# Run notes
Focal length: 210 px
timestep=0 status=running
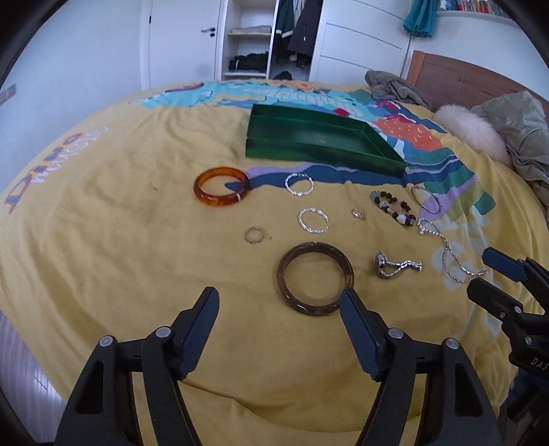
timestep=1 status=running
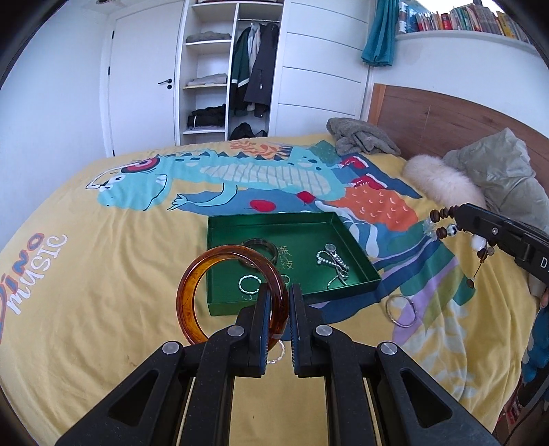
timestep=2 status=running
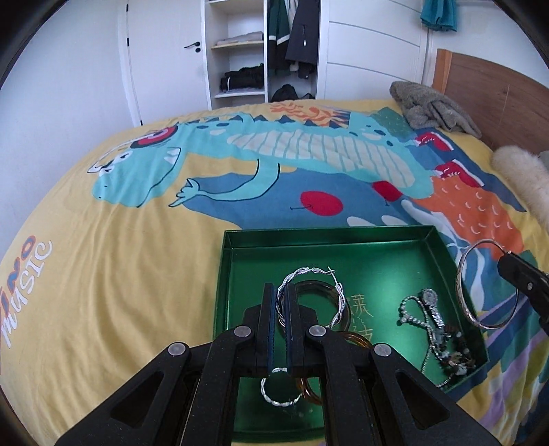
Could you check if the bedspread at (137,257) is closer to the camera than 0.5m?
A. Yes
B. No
A

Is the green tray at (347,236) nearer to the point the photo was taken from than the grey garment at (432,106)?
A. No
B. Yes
B

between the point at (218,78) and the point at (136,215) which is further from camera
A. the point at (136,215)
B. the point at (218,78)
B

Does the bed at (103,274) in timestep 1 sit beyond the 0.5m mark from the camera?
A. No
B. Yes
A

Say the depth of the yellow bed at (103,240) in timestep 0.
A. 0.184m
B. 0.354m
A

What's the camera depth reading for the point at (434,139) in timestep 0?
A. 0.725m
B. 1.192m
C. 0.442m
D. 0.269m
C

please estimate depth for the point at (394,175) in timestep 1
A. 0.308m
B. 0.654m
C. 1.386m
B

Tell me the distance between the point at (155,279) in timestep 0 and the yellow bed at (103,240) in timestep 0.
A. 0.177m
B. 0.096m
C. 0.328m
B

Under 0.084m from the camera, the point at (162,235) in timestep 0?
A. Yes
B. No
B

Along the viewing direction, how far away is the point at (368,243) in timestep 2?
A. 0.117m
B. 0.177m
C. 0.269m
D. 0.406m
C

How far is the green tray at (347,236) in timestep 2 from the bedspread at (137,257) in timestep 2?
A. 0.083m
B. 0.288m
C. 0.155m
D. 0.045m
B

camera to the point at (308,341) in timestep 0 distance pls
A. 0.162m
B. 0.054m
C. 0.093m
A

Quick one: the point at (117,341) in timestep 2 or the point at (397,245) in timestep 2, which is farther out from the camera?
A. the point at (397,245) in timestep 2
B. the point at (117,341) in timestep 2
A

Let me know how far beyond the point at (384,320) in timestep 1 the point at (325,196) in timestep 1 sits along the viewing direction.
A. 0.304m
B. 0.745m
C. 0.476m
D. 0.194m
A

